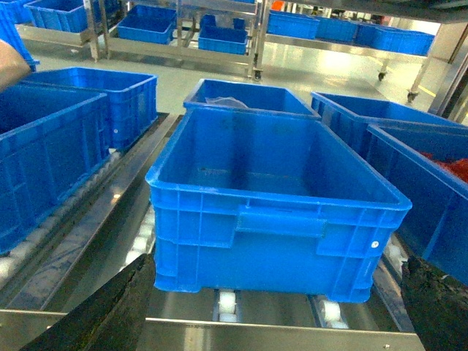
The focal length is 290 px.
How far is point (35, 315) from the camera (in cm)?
32.6
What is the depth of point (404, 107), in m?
1.044
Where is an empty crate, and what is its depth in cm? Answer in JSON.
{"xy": [270, 204], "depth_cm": 33.3}
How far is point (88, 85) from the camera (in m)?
1.096
